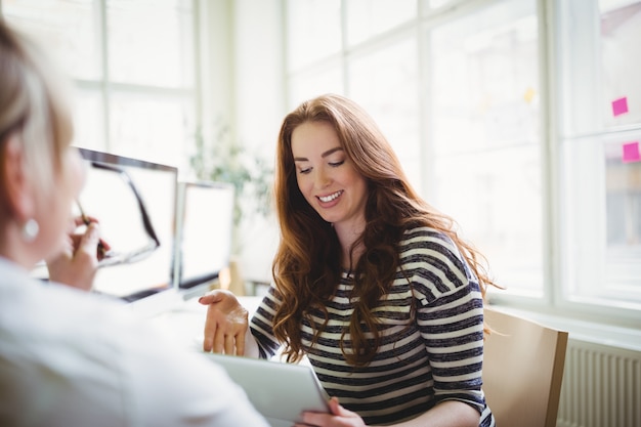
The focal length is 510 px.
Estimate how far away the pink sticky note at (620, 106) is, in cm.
219.5
